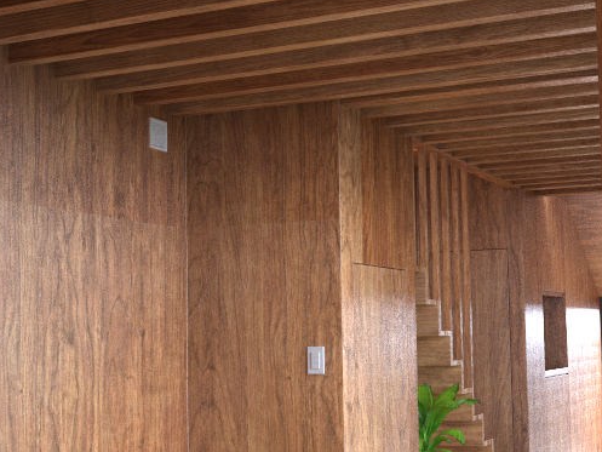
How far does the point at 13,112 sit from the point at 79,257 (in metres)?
0.68

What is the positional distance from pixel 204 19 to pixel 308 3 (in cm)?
41

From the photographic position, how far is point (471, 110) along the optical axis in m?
5.34

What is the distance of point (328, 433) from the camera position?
488cm

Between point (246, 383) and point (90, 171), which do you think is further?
point (246, 383)

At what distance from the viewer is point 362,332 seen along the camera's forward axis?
5.11m

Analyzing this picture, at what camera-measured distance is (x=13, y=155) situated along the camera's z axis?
166 inches

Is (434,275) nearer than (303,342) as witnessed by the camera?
No

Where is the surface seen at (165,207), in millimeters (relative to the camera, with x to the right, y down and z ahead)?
(-646, -86, 5154)

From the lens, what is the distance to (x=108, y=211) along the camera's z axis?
475 centimetres

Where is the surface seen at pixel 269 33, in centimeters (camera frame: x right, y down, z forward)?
(-12, -72, 404)

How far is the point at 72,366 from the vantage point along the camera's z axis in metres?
4.45

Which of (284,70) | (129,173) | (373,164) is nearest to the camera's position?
(284,70)

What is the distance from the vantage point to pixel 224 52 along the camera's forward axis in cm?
412

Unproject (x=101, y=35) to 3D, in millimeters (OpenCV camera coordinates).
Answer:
(-742, -707, 4040)

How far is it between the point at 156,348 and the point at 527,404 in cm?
374

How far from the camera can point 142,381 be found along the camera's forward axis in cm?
490

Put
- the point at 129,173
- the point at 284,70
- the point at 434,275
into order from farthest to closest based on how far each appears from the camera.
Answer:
the point at 434,275 > the point at 129,173 > the point at 284,70

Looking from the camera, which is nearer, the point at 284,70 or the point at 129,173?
the point at 284,70

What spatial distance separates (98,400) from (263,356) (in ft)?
2.75

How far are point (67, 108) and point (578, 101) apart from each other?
2.38 m

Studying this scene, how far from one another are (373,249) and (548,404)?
12.2 ft

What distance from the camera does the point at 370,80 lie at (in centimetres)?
477
